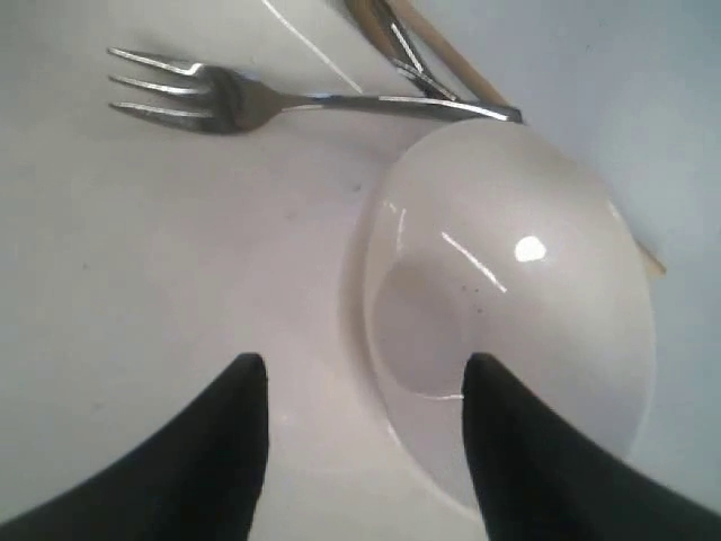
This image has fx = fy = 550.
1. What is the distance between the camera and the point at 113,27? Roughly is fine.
0.17 meters
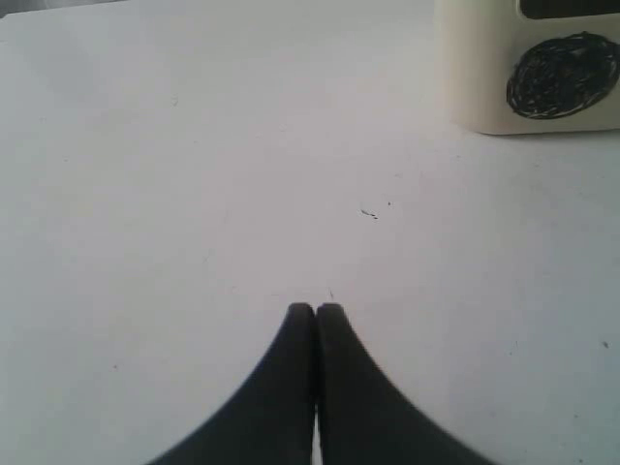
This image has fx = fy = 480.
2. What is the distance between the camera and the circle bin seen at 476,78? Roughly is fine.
0.22 meters
